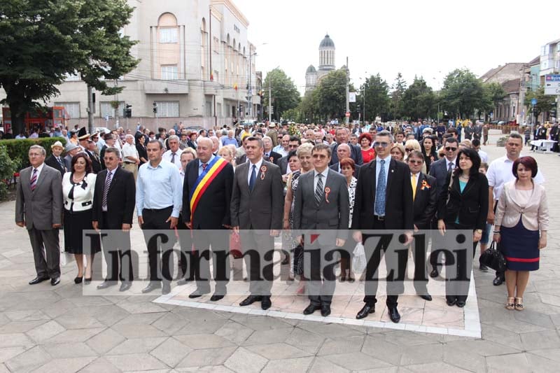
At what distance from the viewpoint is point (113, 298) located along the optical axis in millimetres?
5875

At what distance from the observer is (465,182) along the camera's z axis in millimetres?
5469

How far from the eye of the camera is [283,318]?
203 inches

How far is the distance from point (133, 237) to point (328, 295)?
16.5ft

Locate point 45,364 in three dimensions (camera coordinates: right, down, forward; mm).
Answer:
(-2005, 1524, 4215)

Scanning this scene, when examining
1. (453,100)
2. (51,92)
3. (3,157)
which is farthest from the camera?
(453,100)

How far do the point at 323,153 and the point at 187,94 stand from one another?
140 ft

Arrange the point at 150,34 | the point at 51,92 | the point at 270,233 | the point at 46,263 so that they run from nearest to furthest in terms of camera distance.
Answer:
the point at 270,233
the point at 46,263
the point at 51,92
the point at 150,34

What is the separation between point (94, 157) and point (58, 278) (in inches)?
188

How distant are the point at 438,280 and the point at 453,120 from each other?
5846 centimetres

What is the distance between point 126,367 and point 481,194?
3966 millimetres

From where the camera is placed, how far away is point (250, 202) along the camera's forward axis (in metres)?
5.40

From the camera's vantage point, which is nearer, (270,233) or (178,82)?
(270,233)

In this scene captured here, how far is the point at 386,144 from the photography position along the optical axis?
16.4 ft

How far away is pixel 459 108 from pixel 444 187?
187 feet

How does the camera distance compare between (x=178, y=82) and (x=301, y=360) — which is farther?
(x=178, y=82)

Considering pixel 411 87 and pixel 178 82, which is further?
pixel 411 87

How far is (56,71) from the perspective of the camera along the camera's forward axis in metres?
21.6

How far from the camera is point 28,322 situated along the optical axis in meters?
5.14

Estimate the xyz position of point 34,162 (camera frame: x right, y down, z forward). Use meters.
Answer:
(-3.07, -0.31, 6.17)

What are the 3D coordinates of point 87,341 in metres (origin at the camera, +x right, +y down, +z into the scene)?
(-1.82, 1.47, 4.66)

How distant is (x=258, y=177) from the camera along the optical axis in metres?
5.39

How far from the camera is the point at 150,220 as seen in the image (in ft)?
19.2
